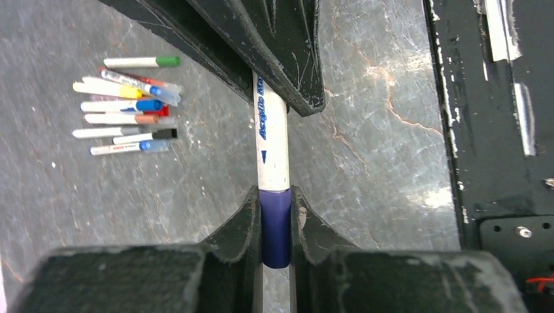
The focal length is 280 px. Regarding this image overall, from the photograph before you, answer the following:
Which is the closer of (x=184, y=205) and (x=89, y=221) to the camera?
(x=184, y=205)

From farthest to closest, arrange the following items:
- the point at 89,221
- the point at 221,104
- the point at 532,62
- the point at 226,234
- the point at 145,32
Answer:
the point at 89,221
the point at 145,32
the point at 221,104
the point at 532,62
the point at 226,234

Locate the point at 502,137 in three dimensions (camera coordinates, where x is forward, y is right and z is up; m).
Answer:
(0.279, 0.220, 0.019)

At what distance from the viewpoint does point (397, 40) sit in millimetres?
304

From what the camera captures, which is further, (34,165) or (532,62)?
(34,165)

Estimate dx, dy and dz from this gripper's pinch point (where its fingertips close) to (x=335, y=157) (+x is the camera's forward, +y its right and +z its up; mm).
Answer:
(176, 64, 18)

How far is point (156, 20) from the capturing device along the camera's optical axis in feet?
0.289

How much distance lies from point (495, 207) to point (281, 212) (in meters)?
0.277

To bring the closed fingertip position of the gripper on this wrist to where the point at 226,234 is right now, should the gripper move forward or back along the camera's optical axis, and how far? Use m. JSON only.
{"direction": "back", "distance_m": 0.064}

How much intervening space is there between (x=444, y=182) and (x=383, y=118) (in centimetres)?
9.3

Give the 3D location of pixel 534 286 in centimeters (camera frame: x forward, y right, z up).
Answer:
(25.6, 23.1, -11.8)

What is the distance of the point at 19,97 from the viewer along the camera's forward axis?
45.8 cm

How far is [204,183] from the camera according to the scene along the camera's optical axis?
371 millimetres

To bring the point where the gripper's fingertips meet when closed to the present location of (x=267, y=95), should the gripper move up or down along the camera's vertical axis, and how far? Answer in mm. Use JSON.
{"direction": "up", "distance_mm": 42}

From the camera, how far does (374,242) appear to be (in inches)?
12.45

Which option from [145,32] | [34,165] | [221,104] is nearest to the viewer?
[221,104]

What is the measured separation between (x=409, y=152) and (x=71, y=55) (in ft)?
1.632

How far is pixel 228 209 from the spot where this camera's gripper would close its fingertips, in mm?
229

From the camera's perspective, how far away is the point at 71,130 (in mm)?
430

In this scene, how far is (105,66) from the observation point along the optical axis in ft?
1.341

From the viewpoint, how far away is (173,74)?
37.9 centimetres

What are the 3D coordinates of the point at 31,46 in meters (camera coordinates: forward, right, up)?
(0.447, -0.400, 0.177)

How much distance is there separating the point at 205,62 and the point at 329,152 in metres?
0.242

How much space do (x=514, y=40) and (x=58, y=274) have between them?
37.1 centimetres

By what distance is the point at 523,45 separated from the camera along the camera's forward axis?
10.65 inches

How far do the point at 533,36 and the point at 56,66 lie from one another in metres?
0.614
